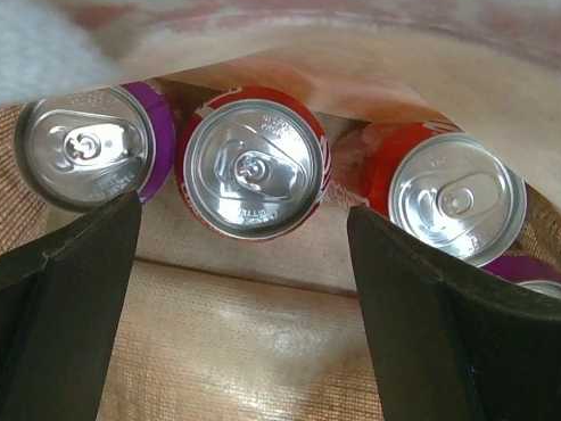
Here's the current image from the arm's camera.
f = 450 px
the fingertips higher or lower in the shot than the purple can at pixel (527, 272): Higher.
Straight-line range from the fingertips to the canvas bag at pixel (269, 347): 6 inches.
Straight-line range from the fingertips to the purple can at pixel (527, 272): 5 inches.
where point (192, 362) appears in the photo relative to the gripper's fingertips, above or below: Below.
